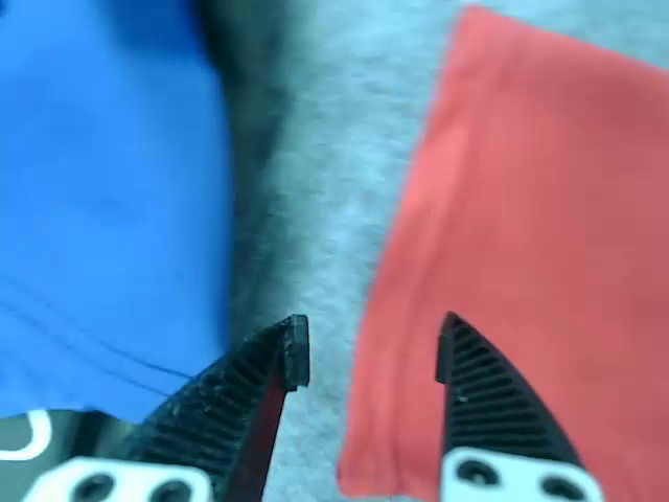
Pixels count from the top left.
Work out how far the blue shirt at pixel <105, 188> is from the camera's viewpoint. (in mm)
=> Approx. 99 mm.
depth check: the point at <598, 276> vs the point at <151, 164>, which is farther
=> The point at <598, 276>.
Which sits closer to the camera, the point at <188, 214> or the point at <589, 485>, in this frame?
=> The point at <589, 485>.
